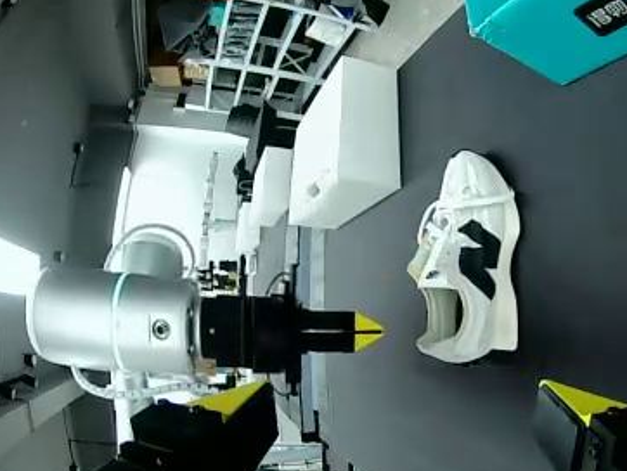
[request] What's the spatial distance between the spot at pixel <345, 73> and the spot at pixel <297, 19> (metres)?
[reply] approx 3.249 m
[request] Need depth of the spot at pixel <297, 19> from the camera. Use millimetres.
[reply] About 3354 mm.
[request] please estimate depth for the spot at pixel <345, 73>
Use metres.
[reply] About 0.735 m from the camera.
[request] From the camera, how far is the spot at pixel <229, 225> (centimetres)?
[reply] The spot at pixel <229, 225> sits about 425.6 cm away.
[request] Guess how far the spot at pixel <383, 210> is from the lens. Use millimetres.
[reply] That's 787 mm.
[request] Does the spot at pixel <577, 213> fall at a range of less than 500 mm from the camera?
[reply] Yep.
